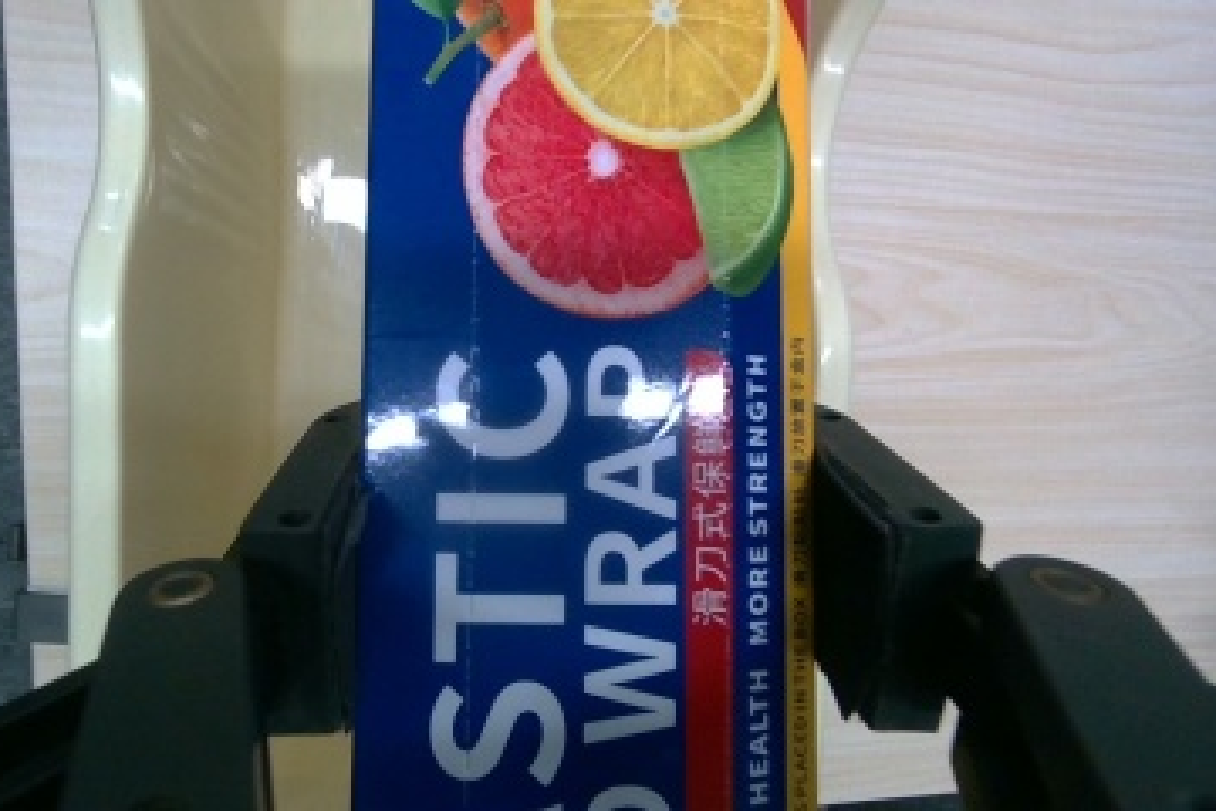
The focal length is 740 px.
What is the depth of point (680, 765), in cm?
8.1
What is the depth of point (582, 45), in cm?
8.6
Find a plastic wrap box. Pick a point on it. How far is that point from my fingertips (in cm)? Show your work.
Where the fingertips would meet: at (566, 454), depth ≈ 11.4 cm
Plastic wrap box: at (582, 440), depth ≈ 8.3 cm
Forward = object depth − fingertip depth = 8.3 − 11.4 = -3.1 cm
Right of the fingertips ≈ -0.1 cm
Down from the fingertips ≈ -0.4 cm
Total distance = √(forward² + right² + down²) = √((-3.1)² + (-0.1)² + (-0.4)²) = 3.1 cm
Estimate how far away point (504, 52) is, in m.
0.09
